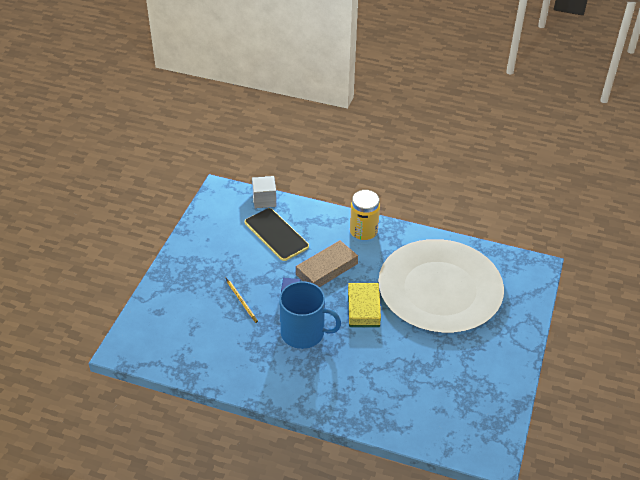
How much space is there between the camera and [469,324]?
6.237ft

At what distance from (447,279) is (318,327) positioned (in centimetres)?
33.1

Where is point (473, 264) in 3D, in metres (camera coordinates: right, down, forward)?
(0.335, 0.053, 2.026)

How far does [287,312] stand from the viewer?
1.807m

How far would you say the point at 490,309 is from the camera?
6.333ft

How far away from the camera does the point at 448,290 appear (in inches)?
77.99

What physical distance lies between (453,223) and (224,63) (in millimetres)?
1115

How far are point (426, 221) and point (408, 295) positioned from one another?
1128mm

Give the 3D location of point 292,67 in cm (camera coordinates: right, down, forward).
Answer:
(-10.2, -63.9, 344.0)

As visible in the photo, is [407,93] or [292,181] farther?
[407,93]

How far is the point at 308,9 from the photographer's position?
324.3 centimetres

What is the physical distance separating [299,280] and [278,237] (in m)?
0.165

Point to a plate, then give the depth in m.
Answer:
(441, 285), 1.991 m

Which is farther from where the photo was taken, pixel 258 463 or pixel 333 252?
pixel 258 463

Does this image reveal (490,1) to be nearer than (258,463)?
No

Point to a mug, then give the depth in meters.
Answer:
(305, 325), 1.820 meters

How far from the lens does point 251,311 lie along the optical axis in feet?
6.334

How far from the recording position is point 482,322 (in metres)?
1.902

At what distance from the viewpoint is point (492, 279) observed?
1991 mm
